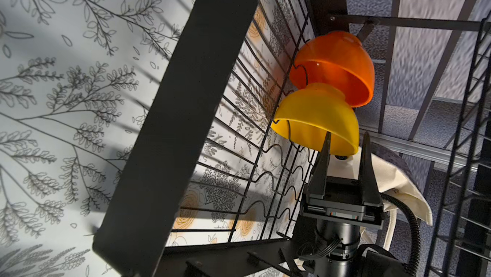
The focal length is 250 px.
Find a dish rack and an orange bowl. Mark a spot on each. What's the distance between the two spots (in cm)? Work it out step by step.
Dish rack: at (205, 81), depth ≈ 13.4 cm
Orange bowl: at (332, 61), depth ≈ 26.3 cm
Offset in the image plane ≈ 11.8 cm
Depth offset = 26.3 - 13.4 = 12.9 cm
Straight-line distance = sqrt(offset in the image plane^2 + depth offset^2) = sqrt(11.8^2 + 12.9^2) = 17.5 cm
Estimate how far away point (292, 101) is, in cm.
28.0
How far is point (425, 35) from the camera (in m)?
0.41
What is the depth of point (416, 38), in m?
0.42
